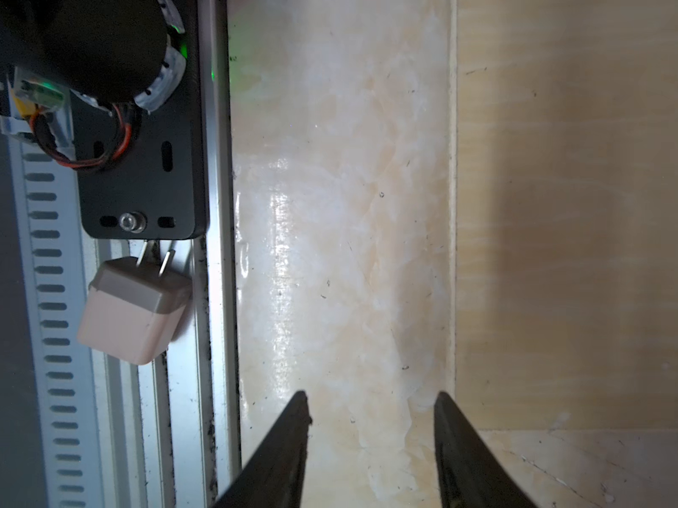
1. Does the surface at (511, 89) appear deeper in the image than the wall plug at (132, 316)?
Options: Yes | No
No
